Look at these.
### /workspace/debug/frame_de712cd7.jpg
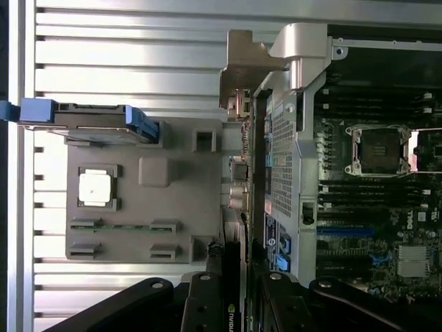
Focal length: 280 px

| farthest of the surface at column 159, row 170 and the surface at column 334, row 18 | The surface at column 334, row 18. |
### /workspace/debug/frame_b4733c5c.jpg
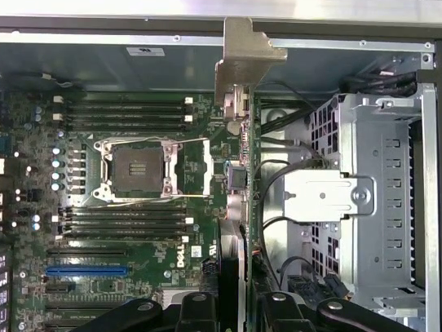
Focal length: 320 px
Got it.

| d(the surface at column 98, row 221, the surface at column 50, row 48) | 19.6 cm. |
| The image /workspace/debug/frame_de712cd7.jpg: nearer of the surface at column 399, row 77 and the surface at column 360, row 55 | The surface at column 360, row 55. |
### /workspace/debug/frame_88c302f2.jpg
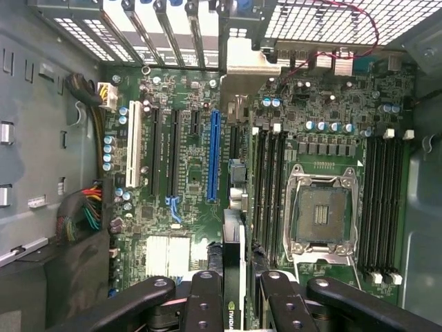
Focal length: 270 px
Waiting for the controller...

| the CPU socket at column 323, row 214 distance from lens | 28.5 cm. |
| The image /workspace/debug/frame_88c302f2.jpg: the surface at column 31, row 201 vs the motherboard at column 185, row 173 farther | The motherboard at column 185, row 173. |
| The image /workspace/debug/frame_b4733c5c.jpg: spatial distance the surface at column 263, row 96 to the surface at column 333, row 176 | 14.1 cm. |
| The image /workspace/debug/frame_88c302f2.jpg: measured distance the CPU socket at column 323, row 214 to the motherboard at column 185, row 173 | 15.0 cm. |
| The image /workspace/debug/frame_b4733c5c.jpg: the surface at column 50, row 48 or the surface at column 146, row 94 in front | The surface at column 50, row 48. |
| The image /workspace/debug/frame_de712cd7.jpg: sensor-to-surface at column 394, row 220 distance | 40.4 cm. |
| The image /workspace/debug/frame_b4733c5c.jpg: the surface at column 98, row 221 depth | 36.6 cm. |
